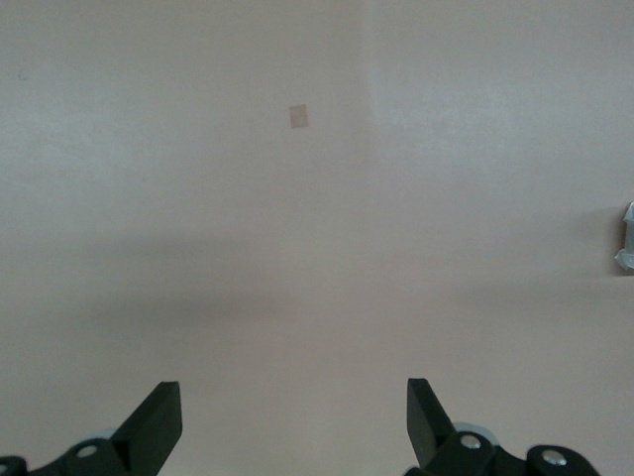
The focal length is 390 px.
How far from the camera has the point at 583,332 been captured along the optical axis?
23.30 inches

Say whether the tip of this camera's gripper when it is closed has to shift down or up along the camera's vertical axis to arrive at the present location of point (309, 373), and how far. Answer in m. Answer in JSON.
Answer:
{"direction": "down", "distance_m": 0.139}

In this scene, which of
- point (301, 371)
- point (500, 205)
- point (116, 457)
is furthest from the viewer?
point (301, 371)

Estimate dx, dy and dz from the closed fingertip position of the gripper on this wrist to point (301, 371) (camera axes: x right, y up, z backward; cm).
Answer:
(-1.8, -13.6, -42.6)

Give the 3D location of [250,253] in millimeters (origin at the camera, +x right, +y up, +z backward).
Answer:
(-101, -16, -557)

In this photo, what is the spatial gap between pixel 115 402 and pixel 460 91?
27.08 inches

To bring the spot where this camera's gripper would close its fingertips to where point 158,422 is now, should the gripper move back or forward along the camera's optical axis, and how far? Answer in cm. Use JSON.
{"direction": "back", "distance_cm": 3.4}

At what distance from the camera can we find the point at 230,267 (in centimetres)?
56.0

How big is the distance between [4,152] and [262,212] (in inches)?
14.29

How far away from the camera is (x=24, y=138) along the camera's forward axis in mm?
523

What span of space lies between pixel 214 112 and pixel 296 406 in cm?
45.4

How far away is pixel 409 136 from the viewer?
535mm

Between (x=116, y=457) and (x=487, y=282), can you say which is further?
(x=487, y=282)

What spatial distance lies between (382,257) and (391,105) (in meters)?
0.213

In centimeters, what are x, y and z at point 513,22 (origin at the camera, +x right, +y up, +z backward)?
(26.1, 29.6, -51.3)

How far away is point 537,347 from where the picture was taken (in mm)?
594

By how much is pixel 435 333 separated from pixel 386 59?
40.1cm

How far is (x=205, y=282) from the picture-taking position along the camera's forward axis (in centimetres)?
56.3

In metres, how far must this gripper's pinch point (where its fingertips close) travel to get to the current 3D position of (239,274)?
0.413

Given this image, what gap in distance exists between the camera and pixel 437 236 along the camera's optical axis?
56.0cm

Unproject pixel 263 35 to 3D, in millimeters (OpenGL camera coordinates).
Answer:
(-76, 276, -508)

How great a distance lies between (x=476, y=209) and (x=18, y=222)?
2.158 feet

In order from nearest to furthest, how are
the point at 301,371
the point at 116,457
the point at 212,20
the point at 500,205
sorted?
the point at 116,457, the point at 212,20, the point at 500,205, the point at 301,371

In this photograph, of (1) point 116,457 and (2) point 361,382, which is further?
(2) point 361,382

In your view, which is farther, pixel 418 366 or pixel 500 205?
pixel 418 366

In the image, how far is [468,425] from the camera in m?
0.611

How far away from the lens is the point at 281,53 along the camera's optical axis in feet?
1.681
